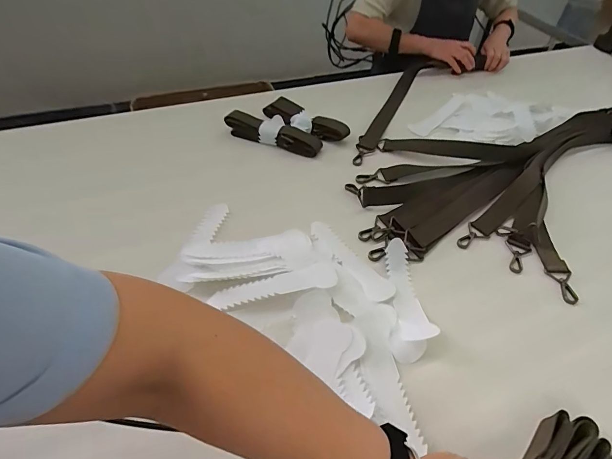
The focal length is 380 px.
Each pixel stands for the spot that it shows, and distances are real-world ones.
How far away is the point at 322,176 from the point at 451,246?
268mm

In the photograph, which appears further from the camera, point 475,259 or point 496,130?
point 496,130

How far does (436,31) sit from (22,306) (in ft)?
3.970

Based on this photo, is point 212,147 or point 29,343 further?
point 212,147

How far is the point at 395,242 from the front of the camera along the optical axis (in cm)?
58.0

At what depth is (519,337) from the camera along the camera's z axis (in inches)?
19.82

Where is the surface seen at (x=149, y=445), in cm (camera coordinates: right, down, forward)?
(-16.2, 22.7, 41.4)

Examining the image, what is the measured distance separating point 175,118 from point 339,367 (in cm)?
62.9

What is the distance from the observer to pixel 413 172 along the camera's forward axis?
2.392 feet

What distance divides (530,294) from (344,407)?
410 millimetres

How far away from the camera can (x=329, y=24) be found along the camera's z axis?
1.199m

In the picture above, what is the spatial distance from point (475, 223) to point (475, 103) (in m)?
0.385

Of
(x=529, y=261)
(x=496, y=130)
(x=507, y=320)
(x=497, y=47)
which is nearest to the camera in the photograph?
(x=507, y=320)

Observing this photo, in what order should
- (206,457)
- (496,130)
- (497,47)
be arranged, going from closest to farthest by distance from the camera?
1. (206,457)
2. (496,130)
3. (497,47)

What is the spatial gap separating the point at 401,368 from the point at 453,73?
2.843ft

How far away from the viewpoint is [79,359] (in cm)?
20.4

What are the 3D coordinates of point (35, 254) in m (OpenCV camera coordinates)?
(-0.136, 0.013, 0.205)

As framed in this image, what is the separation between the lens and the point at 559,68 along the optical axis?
3.521 ft

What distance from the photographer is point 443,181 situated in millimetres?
700

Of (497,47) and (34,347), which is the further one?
(497,47)

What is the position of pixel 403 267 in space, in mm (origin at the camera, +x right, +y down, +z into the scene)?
(152, 59, 574)

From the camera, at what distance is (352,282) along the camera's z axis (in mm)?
553

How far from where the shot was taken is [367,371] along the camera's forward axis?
1.529 ft
